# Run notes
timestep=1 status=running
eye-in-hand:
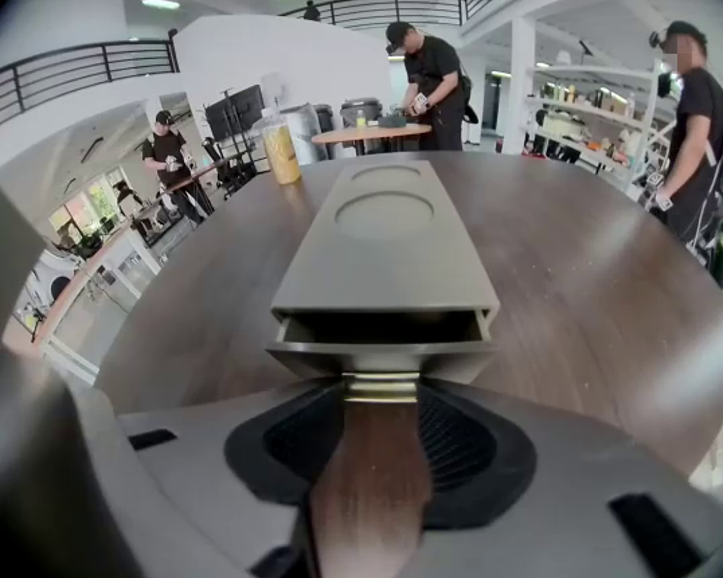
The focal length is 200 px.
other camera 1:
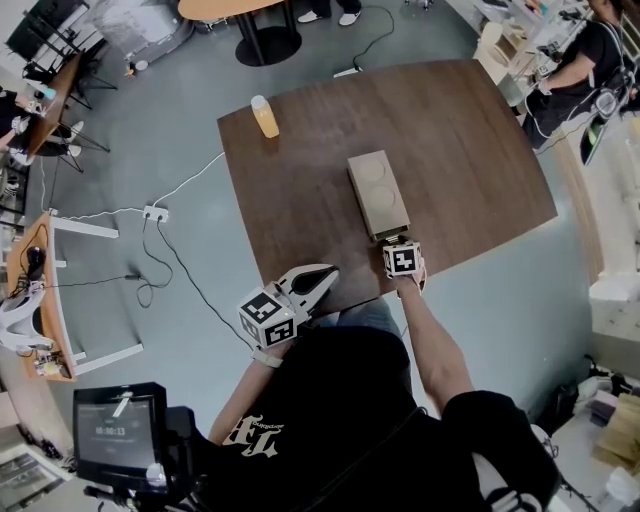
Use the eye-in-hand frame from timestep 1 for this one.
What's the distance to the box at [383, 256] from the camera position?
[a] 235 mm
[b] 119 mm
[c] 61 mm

[b]

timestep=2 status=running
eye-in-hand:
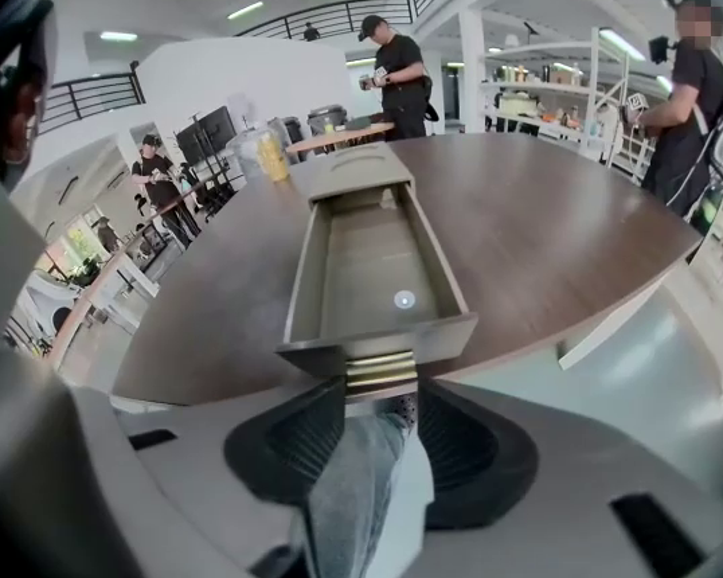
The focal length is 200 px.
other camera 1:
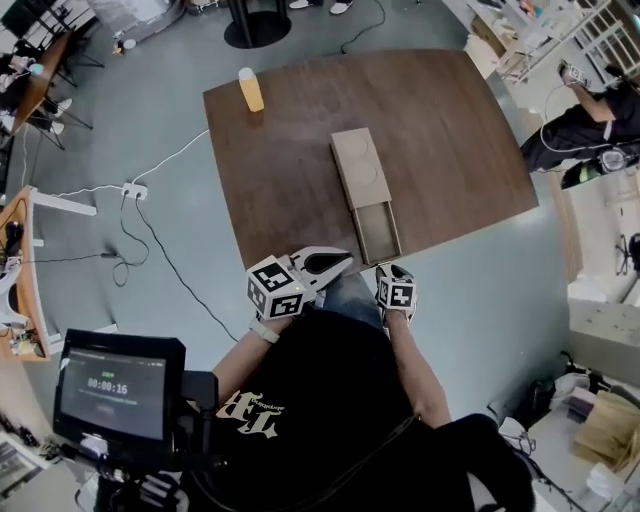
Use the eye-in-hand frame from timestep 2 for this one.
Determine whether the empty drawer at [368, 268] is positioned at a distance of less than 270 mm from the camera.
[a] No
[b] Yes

[b]

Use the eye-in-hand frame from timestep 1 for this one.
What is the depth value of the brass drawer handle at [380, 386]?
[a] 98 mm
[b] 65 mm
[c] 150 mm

[a]

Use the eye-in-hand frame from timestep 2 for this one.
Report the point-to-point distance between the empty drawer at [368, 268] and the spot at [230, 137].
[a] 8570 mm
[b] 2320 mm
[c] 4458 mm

[c]

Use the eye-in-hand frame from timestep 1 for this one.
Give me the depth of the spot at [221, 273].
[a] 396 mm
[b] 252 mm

[b]

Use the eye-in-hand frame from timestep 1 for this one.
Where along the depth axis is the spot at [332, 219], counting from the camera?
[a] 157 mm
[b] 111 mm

[a]

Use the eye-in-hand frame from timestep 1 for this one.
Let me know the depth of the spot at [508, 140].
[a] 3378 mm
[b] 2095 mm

[b]

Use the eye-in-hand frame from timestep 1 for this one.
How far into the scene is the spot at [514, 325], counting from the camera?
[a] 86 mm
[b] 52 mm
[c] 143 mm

[c]

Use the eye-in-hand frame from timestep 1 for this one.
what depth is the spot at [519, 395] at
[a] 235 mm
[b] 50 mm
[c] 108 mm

[c]

